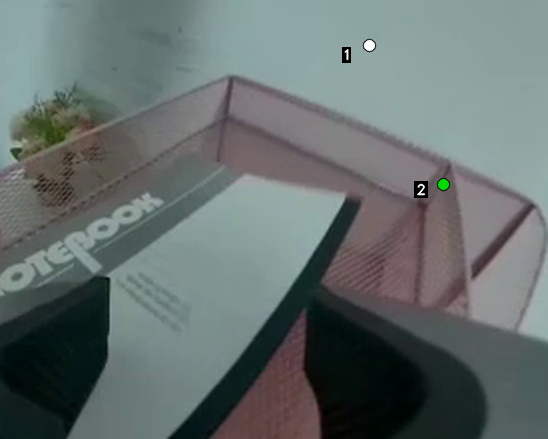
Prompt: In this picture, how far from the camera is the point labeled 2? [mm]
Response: Approximately 256 mm.

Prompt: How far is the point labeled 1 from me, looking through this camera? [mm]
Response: Approximately 231 mm.

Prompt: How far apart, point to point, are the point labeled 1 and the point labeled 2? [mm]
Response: Approximately 134 mm.

